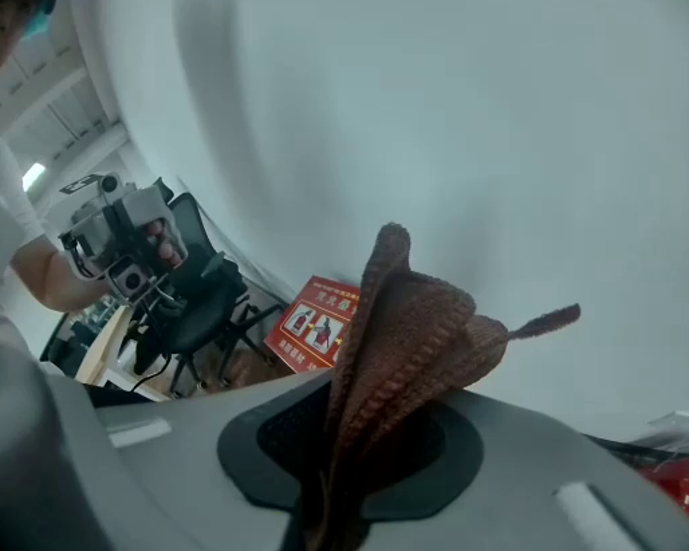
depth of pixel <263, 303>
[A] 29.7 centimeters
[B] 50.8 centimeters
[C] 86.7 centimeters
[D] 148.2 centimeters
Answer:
D
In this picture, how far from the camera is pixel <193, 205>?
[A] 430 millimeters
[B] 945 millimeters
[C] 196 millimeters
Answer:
B
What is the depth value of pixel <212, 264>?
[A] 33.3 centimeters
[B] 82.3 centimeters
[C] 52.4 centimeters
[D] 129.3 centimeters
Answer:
B
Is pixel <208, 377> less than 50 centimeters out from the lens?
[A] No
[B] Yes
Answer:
A
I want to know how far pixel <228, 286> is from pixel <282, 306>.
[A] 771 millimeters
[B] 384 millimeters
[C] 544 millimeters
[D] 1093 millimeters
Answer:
B
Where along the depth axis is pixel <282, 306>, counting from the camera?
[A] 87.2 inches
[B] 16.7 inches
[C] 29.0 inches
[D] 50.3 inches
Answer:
D
